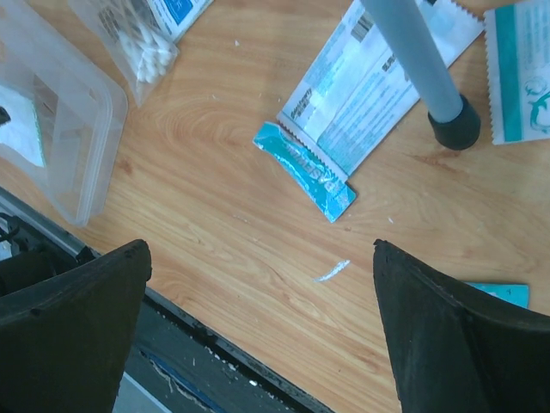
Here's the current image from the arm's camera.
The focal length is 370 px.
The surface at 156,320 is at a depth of 37 centimetres.
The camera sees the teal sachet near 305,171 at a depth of 23 centimetres.
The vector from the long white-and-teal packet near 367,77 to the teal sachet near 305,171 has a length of 6 centimetres.
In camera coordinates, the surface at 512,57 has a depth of 16 centimetres.
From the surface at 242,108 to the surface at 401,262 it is 17 centimetres.
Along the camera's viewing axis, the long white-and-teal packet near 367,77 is 20 centimetres out.
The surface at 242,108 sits 25 centimetres from the camera.
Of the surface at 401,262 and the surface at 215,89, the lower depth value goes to the surface at 401,262.
